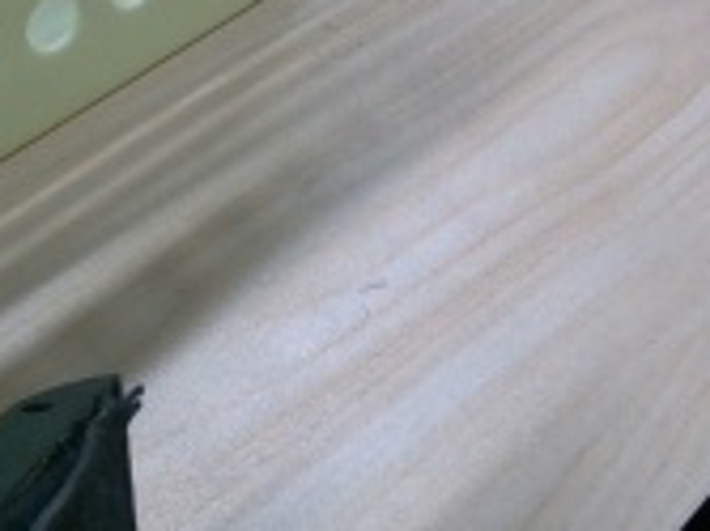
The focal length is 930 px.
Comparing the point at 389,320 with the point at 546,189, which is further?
the point at 546,189

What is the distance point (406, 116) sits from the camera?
6.68 inches

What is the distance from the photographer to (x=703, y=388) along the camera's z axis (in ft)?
0.47

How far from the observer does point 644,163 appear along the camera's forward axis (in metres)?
0.17

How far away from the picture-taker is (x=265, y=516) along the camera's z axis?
0.12 meters

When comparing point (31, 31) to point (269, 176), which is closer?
point (31, 31)

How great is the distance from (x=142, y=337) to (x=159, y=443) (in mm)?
17

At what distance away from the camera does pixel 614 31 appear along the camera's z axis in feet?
0.63

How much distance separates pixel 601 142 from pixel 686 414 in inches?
2.21

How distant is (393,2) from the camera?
0.613ft

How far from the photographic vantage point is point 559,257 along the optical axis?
0.512 feet

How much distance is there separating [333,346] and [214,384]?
1.9cm

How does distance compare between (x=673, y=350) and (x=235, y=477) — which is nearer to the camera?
(x=235, y=477)

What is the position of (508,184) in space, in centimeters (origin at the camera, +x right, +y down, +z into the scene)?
(2.7, -1.4, 16.4)

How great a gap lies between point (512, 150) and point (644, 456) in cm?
6.1

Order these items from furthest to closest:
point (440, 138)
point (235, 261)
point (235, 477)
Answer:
point (440, 138) → point (235, 261) → point (235, 477)

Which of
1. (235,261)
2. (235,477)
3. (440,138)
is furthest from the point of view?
(440,138)

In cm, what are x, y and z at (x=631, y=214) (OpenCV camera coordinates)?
(4.9, -0.9, 16.3)

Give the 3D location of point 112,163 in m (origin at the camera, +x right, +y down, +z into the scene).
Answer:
(-0.039, -0.016, 0.155)

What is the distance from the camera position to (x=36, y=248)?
14.4 centimetres

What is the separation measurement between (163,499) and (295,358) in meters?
0.03

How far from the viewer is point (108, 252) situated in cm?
14.5

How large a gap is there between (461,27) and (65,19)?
7.8cm
